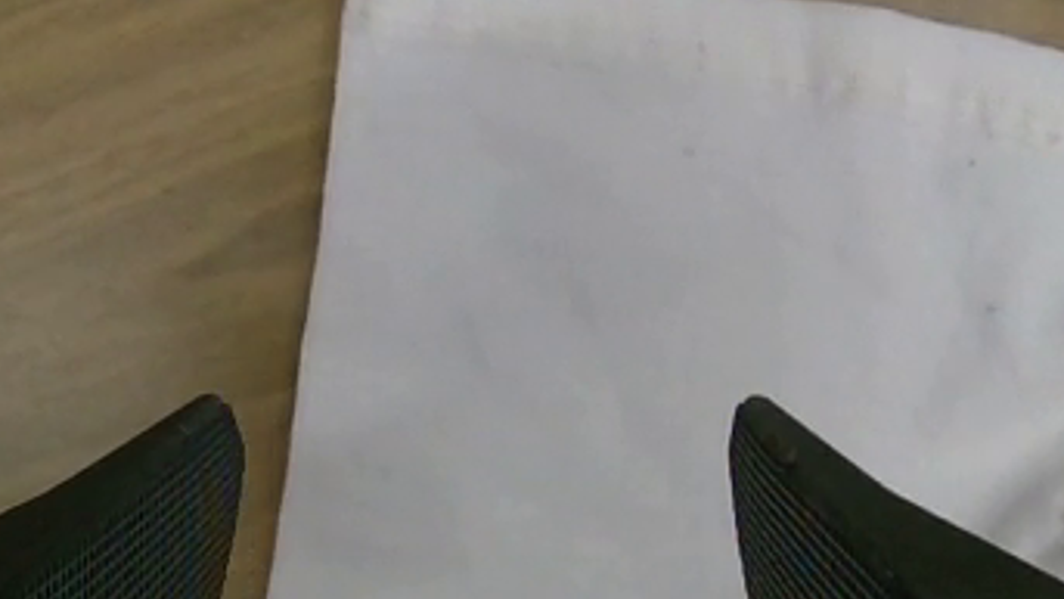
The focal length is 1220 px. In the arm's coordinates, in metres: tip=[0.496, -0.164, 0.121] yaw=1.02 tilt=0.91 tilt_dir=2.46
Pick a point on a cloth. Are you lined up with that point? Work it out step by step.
Cloth: at (634, 203)
Spot straight below the gripper: (419, 376)
Gap right in the picture: about 0.043 m
Gap up in the picture: about 0.035 m
Picture right, in the arm's axes = (cos(yaw), sin(yaw)) = (cos(1.02), sin(1.02)) = (0.523, 0.852)
Picture up, in the arm's axes = (-sin(yaw), cos(yaw)) = (-0.852, 0.523)
Move = gap right * picture right + gap up * picture up = 0.043 * (0.523, 0.852) + 0.035 * (-0.852, 0.523) = (-0.007, 0.055) m
Target = tip + move = (0.496, -0.164) + (-0.007, 0.055) = (0.489, -0.109) m
Distance to move = sqrt((-0.007)^2 + 0.055^2) = 0.055 m
Lined up (within 0.02 m)? 0.055 >= 0.02, so no
